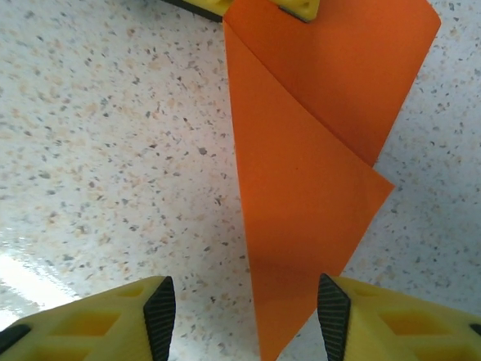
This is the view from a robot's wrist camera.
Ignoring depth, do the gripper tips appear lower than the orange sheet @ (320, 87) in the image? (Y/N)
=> Y
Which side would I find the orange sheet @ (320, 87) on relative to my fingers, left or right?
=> right
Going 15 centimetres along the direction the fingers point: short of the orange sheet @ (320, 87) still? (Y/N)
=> N
